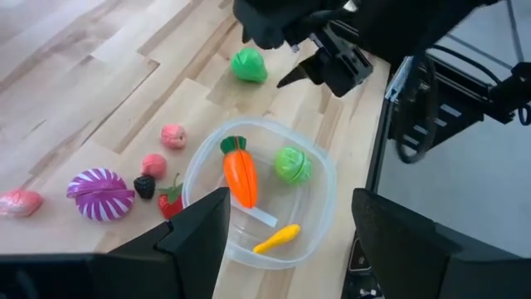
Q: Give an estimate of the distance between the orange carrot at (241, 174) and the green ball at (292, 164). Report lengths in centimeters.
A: approximately 6.5 cm
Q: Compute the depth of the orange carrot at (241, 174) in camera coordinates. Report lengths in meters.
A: approximately 0.318 m
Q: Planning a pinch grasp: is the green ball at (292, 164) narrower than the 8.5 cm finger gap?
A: yes
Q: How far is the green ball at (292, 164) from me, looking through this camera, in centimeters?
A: approximately 33.7 cm
